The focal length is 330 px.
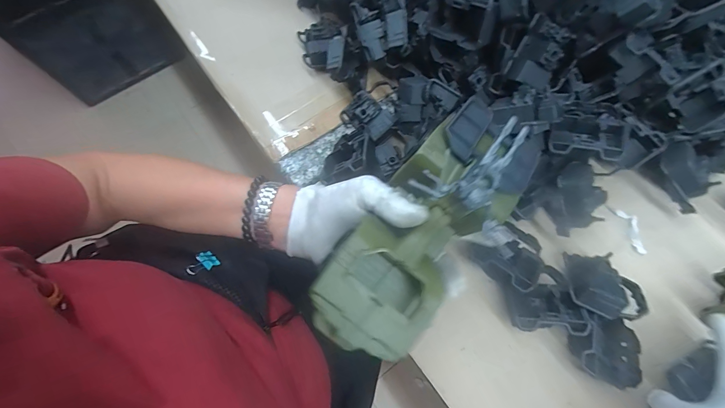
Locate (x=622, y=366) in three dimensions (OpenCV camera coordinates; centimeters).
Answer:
(24.9, 15.6, 31.3)

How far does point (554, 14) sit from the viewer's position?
325 millimetres

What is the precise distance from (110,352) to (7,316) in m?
0.06

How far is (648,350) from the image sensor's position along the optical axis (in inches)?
13.25

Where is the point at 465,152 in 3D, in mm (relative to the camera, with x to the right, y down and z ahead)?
(71, -35, 223)

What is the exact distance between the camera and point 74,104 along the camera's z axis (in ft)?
6.10

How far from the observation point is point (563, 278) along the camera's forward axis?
34.6 cm

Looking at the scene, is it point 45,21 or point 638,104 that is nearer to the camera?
point 638,104

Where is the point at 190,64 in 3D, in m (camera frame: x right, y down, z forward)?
(-0.641, -0.519, 1.214)

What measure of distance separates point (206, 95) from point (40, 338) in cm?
133.7

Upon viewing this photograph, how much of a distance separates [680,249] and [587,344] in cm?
18.3

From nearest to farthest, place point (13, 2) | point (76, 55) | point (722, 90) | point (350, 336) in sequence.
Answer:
point (350, 336) < point (722, 90) < point (13, 2) < point (76, 55)

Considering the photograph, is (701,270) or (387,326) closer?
(387,326)

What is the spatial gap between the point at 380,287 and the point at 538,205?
21.9cm

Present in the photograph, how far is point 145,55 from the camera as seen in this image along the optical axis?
3.812 feet

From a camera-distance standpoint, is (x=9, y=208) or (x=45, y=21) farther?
(x=45, y=21)

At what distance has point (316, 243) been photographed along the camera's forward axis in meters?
0.28

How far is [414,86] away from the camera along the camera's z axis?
1.153ft

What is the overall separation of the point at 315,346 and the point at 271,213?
0.596ft

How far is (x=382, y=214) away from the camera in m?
0.23

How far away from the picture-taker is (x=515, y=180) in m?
0.23

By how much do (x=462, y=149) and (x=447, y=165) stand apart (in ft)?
0.05

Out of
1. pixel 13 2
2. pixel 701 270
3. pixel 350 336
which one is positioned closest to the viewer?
pixel 350 336
